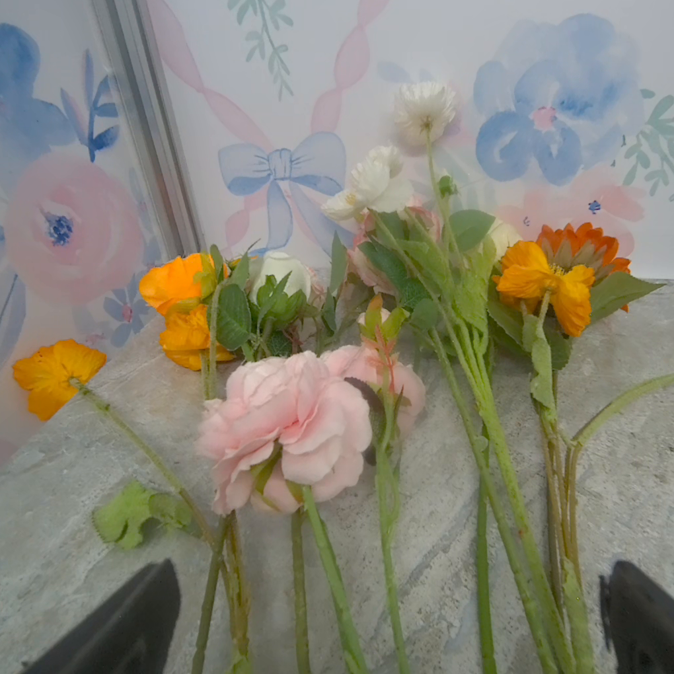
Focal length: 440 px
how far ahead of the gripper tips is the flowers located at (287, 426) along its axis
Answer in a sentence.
Projected onto the approach axis, the distance from the fingertips to the flowers located at (287, 426) comes to 0.091 meters.
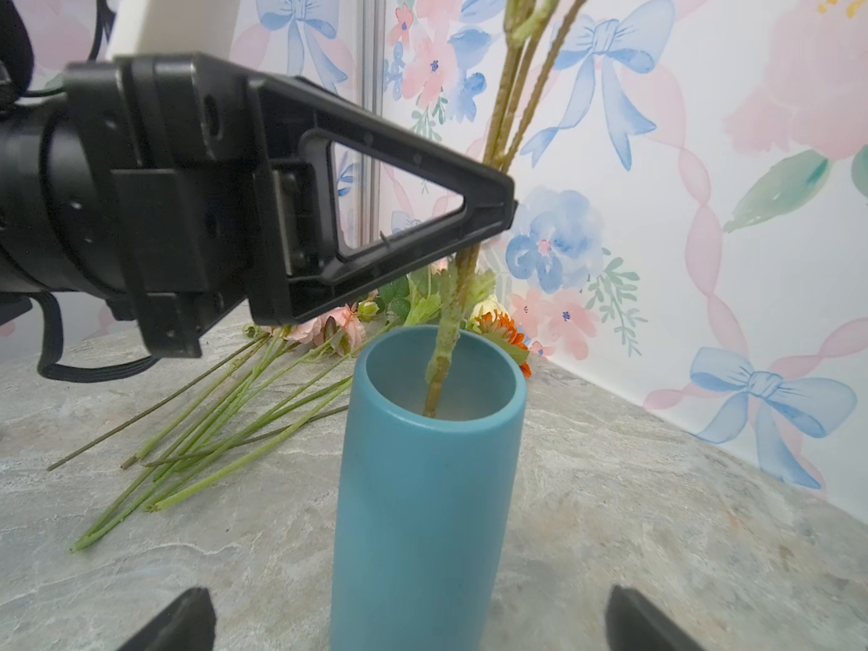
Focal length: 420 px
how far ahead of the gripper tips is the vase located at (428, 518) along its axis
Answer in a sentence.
Projected onto the approach axis, the distance from the fingertips to the vase located at (428, 518) comes to 0.060 meters.
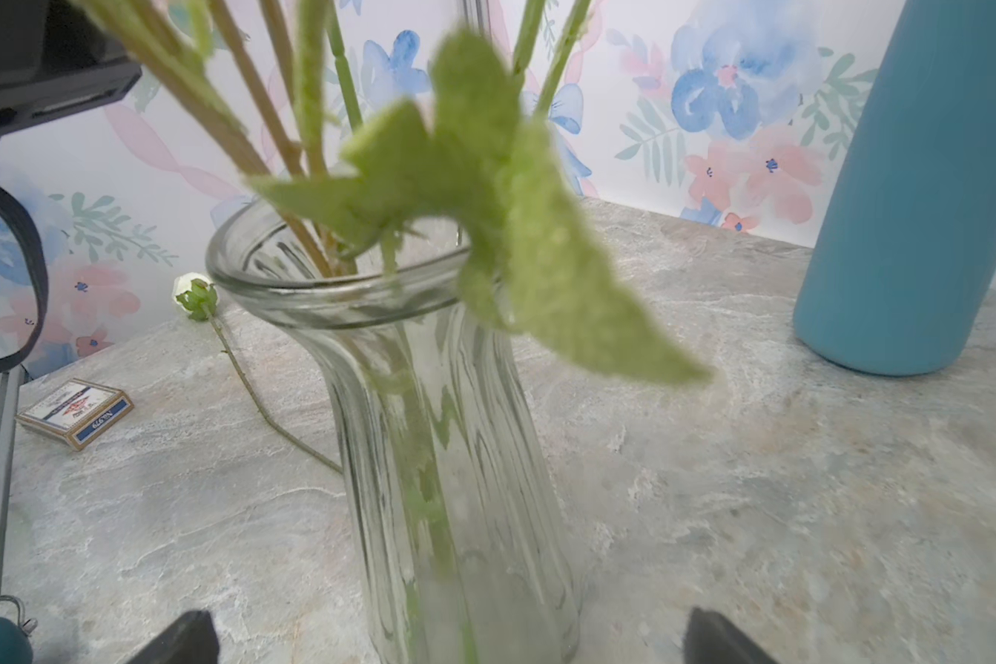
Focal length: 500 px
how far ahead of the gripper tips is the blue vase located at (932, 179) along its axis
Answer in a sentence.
Projected onto the approach axis, the distance from the fingertips to the blue vase located at (932, 179) comes to 0.226 meters.
